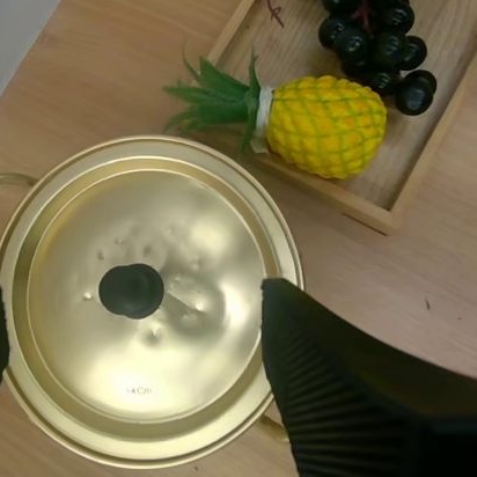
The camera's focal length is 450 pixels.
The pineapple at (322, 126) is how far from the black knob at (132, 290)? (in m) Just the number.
0.133

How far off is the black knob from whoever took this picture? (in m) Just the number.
0.213

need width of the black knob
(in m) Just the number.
0.033

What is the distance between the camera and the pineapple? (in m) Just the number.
0.245

